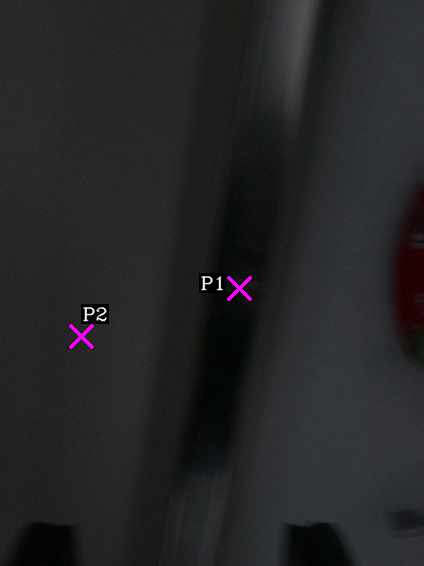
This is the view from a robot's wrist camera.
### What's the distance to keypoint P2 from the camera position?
Approx. 128 mm.

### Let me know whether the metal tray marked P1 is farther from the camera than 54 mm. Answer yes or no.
Yes.

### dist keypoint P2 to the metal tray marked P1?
Approx. 53 mm.

